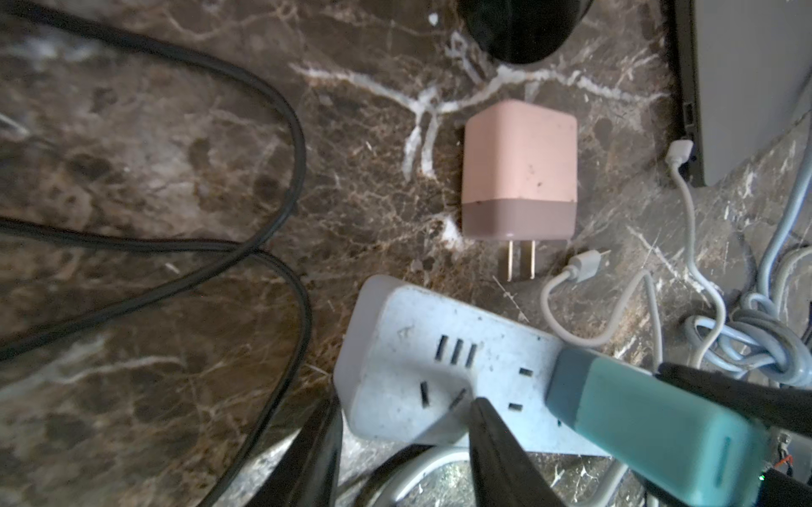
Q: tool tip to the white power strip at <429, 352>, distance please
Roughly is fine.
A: 1 inch
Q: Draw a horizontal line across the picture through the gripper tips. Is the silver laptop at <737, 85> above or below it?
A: Above
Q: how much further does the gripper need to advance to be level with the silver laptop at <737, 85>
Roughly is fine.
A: 6 inches
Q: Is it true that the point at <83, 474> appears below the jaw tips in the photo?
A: Yes
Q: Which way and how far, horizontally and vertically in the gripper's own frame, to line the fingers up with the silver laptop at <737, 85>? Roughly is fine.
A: Right by 9 inches / up by 4 inches
